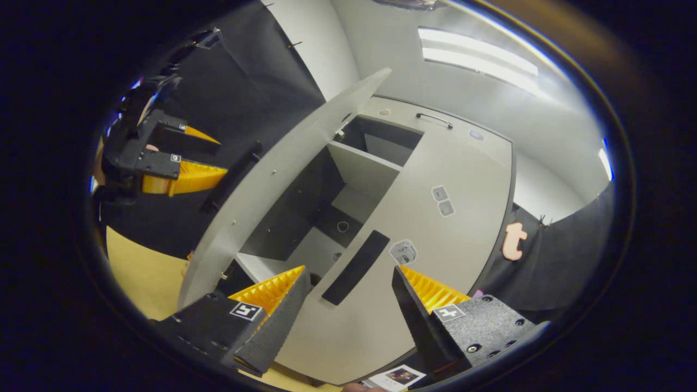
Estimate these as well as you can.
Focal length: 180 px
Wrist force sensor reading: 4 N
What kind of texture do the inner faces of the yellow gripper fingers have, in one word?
Ridged
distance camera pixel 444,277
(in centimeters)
23.2 cm
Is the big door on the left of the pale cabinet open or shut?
The big door on the left is open.
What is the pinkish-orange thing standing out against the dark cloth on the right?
A letter t
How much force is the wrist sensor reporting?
The wrist sensor is reporting a force of 4 N.
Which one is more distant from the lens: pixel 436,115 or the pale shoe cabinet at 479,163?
pixel 436,115
